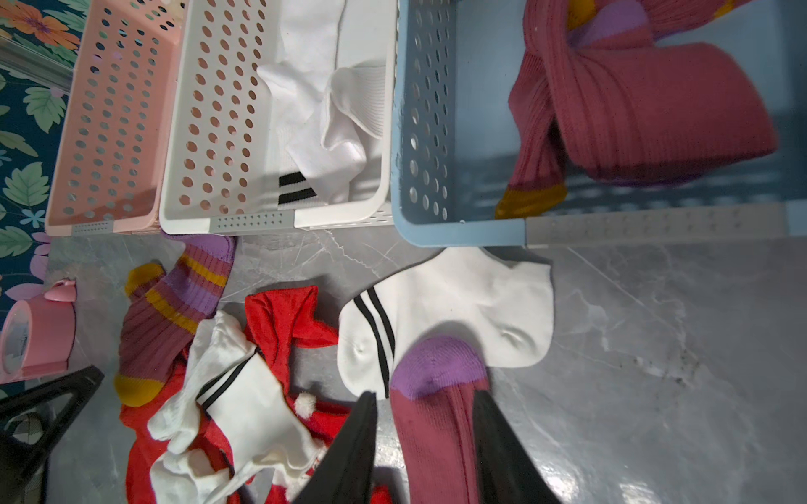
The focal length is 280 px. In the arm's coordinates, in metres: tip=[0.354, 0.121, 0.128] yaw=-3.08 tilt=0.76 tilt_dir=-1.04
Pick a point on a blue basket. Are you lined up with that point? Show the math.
Blue basket: at (460, 40)
Spot straight below the gripper: (482, 353)
Offset right in the picture ≈ -0.007 m
Offset up in the picture ≈ 0.235 m
Picture right, in the arm's axes = (cos(yaw), sin(yaw)) = (cos(-3.08), sin(-3.08)) = (-0.998, -0.062)
Picture up, in the arm's axes = (-sin(yaw), cos(yaw)) = (0.062, -0.998)
Move = offset right · picture right + offset up · picture up = -0.007 · (-0.998, -0.062) + 0.235 · (0.062, -0.998) = (0.022, -0.234) m
Goal = tip + move = (0.354, 0.121) + (0.022, -0.234) = (0.376, -0.113) m
Distance to move = √(0.022² + (-0.234)²) = 0.235 m
Lined up (within 0.02 m)? 0.235 ≥ 0.02, so no
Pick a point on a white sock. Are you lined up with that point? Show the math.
White sock: at (475, 298)
Spot straight below the gripper: (482, 353)
Offset right in the picture ≈ -0.004 m
Offset up in the picture ≈ 0.036 m
Picture right, in the arm's axes = (cos(yaw), sin(yaw)) = (cos(-3.08), sin(-3.08)) = (-0.998, -0.062)
Picture up, in the arm's axes = (-sin(yaw), cos(yaw)) = (0.062, -0.998)
Move = offset right · picture right + offset up · picture up = -0.004 · (-0.998, -0.062) + 0.036 · (0.062, -0.998) = (0.006, -0.036) m
Goal = tip + move = (0.354, 0.121) + (0.006, -0.036) = (0.360, 0.085) m
Distance to move = √(0.006² + (-0.036)²) = 0.036 m
Lined up (within 0.02 m)? 0.036 ≥ 0.02, so no
